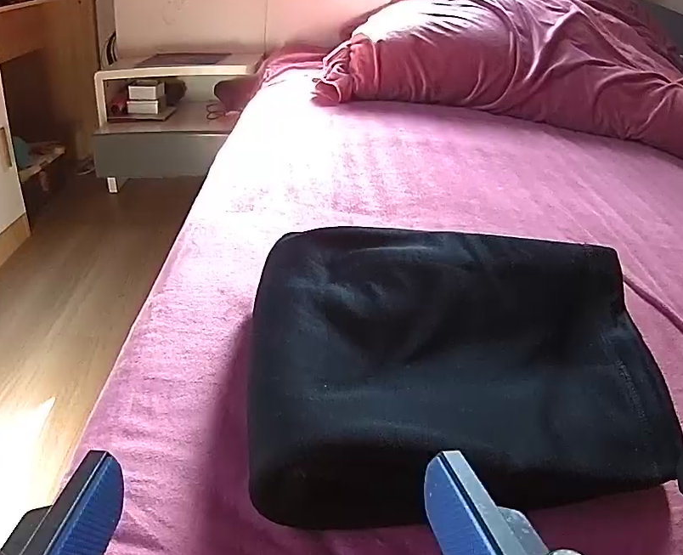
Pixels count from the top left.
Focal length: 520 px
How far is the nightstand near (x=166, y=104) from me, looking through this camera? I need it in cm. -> 169.8
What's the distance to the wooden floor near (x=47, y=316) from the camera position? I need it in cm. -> 116.9
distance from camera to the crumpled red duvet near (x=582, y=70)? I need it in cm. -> 110.1
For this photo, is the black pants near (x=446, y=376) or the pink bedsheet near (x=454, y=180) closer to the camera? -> black pants
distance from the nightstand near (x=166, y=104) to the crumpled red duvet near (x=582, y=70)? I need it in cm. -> 133.2
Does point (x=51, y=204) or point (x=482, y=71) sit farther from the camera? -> point (x=51, y=204)
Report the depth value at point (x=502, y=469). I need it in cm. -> 26.6
